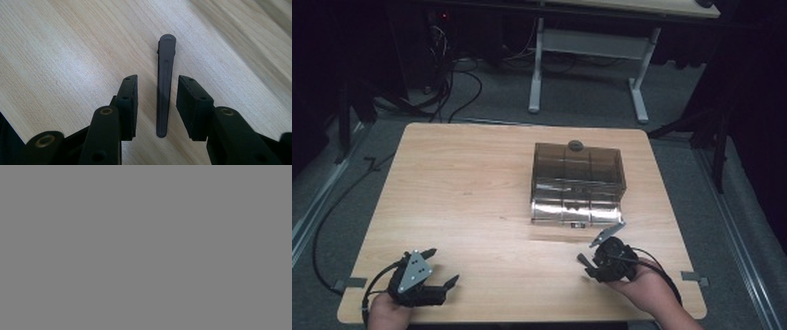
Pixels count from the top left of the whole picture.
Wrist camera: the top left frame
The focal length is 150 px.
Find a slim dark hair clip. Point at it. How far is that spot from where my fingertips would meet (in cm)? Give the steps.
Where the fingertips would meet: pixel (157, 91), depth ≈ 11.2 cm
Slim dark hair clip: pixel (164, 85), depth ≈ 11.7 cm
Ahead = object depth - fingertip depth = 11.7 - 11.2 = 0.5 cm
Right of the fingertips ≈ 0.6 cm
Down from the fingertips ≈ -0.4 cm
Straight-line distance = √(ahead² + right² + down²) = √(0.5² + 0.6² + (-0.4)²) = 0.9 cm
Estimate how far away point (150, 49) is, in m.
0.124
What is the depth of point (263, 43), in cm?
12.2
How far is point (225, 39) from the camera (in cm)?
12.3
